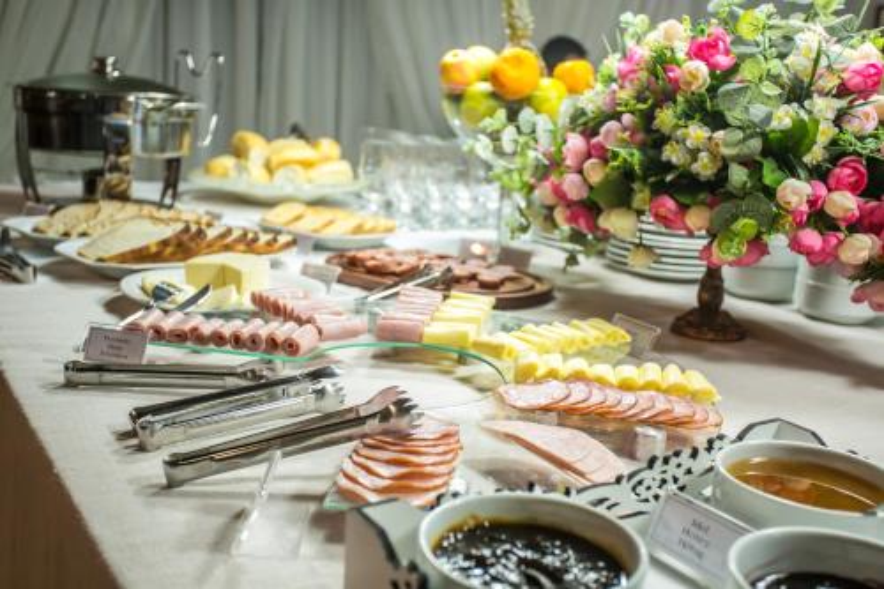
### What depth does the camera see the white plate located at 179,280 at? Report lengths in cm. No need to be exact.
194 cm.

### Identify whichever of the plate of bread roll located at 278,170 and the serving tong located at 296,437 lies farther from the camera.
The plate of bread roll.

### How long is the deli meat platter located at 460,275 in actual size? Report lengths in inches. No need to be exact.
12 in.

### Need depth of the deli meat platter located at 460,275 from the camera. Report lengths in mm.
2014 mm.

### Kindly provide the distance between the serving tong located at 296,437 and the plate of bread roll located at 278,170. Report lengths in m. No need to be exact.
1.37 m.

